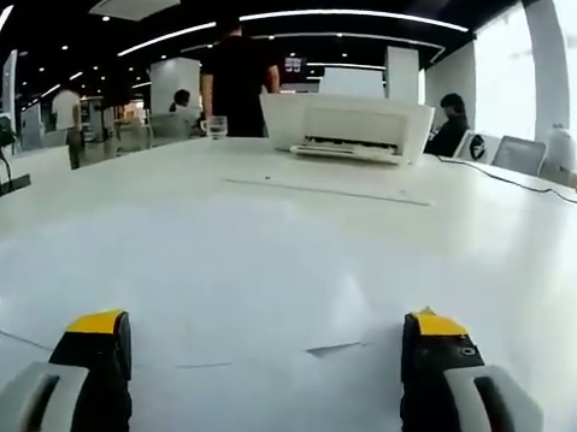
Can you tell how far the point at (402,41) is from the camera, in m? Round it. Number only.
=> 3.81
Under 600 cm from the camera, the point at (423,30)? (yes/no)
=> Yes
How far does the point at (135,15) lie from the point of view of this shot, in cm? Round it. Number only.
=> 210
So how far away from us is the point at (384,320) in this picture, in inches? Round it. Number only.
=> 5
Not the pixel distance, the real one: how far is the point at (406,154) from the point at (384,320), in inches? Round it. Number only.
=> 21
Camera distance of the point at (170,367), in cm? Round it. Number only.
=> 9
